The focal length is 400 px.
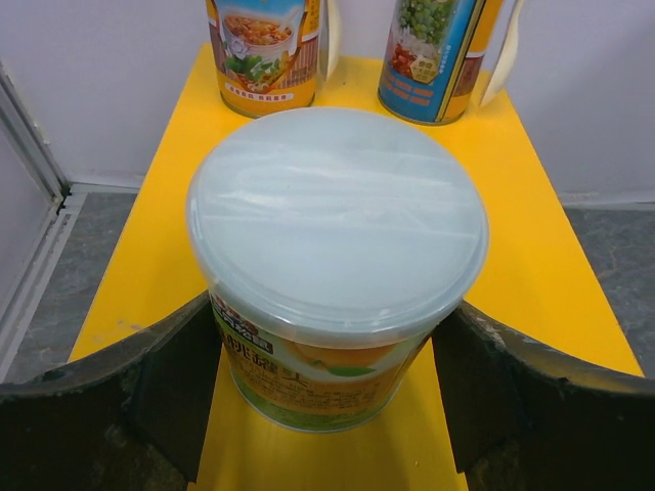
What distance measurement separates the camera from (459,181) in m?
0.106

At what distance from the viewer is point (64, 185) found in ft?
2.191

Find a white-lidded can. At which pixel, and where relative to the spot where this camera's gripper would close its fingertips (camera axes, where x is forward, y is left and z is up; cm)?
(339, 255), offset (-6.4, -0.4, 1.7)

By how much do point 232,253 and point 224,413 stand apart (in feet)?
0.288

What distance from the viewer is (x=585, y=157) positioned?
2.239 ft

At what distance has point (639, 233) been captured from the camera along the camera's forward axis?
73.0cm

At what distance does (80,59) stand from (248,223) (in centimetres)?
58.2

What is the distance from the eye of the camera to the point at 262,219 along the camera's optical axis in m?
0.088

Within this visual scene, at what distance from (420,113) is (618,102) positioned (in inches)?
20.46

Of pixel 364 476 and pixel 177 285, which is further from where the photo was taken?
pixel 177 285

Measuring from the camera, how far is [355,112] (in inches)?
4.66

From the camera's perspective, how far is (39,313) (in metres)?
0.520

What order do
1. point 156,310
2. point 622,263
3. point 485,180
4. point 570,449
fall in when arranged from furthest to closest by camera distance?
1. point 622,263
2. point 485,180
3. point 156,310
4. point 570,449

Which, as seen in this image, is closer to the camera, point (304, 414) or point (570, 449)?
point (570, 449)

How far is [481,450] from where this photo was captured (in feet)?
0.310

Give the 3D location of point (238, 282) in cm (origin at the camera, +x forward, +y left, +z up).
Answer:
(8.0, 1.9, -0.8)

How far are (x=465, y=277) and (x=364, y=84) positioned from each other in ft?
0.784

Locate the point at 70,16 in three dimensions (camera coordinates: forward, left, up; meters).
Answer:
(0.475, 0.317, 0.274)
